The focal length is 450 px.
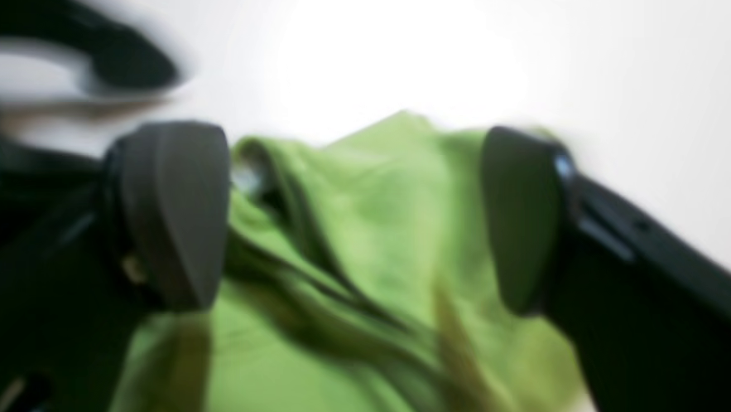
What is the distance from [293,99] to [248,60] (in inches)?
1.19

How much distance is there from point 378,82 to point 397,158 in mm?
45

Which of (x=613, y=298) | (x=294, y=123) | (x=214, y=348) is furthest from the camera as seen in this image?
(x=294, y=123)

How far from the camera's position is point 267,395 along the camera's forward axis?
175mm

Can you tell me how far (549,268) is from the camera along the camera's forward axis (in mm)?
78

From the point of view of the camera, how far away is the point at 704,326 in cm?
5.5

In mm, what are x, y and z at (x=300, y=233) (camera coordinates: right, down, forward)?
(-26, 11, 185)

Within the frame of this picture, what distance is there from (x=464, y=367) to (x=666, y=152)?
16.8 cm

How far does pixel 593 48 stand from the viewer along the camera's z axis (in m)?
0.26

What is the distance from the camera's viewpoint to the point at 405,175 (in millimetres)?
208

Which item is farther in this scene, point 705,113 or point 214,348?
point 705,113

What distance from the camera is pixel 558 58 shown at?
0.25 m

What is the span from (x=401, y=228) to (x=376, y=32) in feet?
0.36

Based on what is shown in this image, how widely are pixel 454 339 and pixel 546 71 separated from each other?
6.11 inches

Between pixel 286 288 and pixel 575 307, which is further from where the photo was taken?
pixel 286 288

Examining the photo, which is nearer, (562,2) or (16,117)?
(16,117)

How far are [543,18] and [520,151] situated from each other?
0.21 meters

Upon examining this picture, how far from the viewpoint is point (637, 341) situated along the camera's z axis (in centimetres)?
6.4

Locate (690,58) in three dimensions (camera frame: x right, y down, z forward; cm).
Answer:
(19.1, -8.7, 26.6)

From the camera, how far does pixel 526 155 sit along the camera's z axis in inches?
3.25

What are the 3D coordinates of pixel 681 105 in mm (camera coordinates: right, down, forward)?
(178, -57, 257)

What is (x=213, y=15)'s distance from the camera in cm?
22.4

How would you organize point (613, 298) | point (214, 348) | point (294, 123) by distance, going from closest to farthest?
point (613, 298) → point (214, 348) → point (294, 123)
